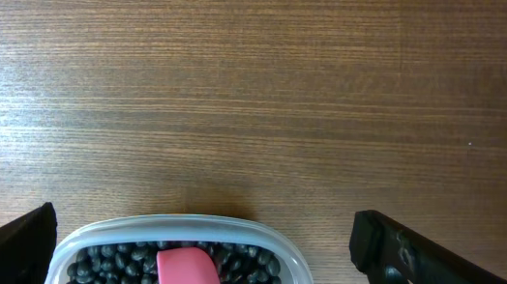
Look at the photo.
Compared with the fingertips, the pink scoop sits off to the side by 0.013 m to the left.
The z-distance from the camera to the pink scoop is 0.185 m.
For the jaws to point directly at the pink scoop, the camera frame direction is down.
